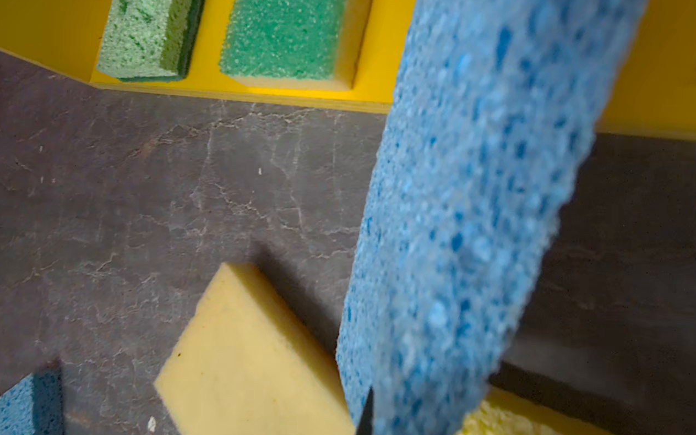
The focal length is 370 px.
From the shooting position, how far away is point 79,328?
0.283m

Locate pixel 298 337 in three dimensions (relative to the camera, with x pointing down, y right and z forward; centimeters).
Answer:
(4.8, -2.0, 16.7)

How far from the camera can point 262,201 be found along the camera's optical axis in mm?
207

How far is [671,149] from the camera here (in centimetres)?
11.1

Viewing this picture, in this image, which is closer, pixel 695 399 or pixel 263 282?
pixel 695 399

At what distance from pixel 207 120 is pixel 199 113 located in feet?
0.034

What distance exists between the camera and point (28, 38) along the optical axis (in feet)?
0.877

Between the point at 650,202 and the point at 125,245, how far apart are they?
0.292 meters

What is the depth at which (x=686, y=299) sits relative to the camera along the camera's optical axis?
107mm

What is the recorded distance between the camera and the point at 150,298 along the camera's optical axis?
246 millimetres

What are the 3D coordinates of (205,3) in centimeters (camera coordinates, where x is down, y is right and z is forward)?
(-12.5, -8.7, 23.4)

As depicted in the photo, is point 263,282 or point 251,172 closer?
point 263,282

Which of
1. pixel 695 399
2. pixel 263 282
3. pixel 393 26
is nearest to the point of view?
pixel 695 399

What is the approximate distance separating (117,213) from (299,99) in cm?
17.0

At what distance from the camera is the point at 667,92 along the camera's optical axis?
4.12 inches

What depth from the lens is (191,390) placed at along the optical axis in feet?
0.614

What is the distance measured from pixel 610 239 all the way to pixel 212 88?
0.212 meters

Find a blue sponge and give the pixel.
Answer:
(495, 145)
